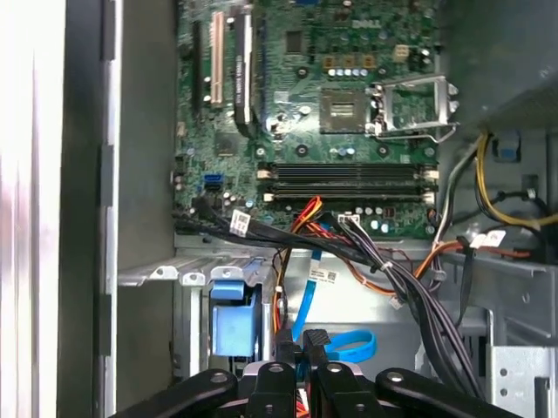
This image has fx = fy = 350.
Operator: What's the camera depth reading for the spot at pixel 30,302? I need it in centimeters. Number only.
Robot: 35.0
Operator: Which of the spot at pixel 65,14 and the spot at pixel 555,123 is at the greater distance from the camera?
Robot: spot at pixel 555,123
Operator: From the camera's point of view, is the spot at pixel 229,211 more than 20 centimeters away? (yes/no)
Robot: yes
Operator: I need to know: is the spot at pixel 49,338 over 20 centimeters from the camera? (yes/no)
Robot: yes
